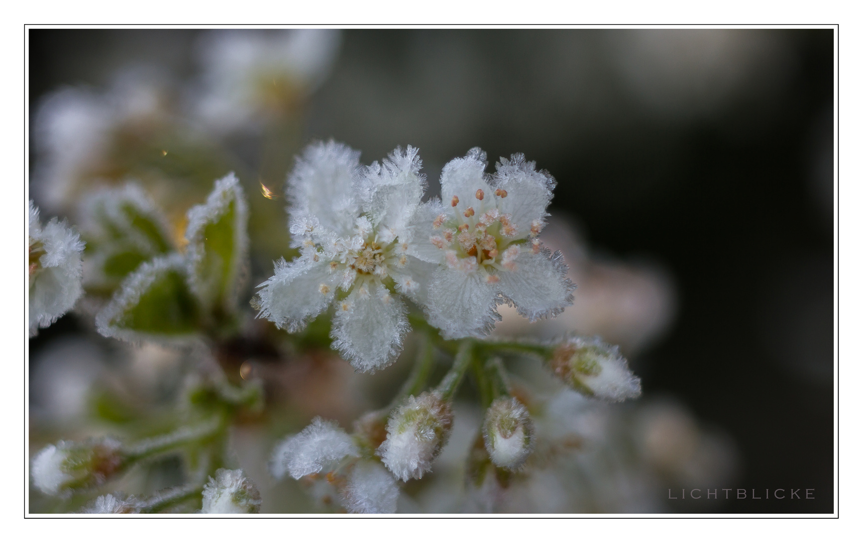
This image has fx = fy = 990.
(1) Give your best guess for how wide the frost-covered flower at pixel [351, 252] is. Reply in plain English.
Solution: Best guess: 1.3 cm.
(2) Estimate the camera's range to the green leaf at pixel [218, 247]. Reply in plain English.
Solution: Maybe 6.6 cm.
